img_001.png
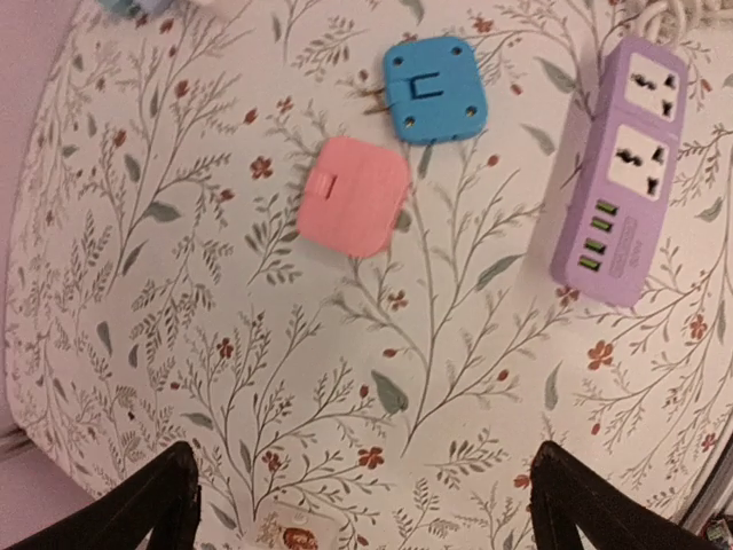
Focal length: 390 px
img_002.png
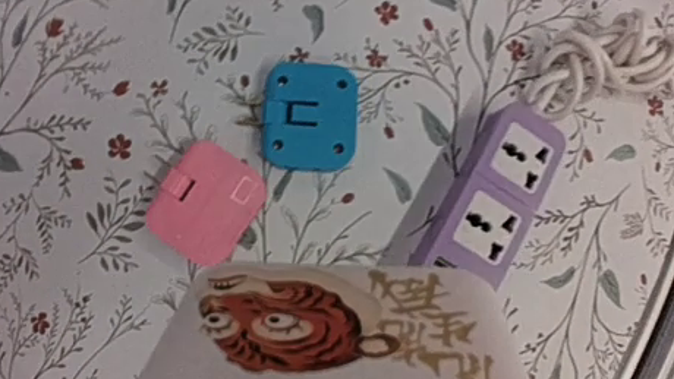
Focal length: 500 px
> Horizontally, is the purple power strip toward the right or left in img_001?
right
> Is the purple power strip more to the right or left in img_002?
right
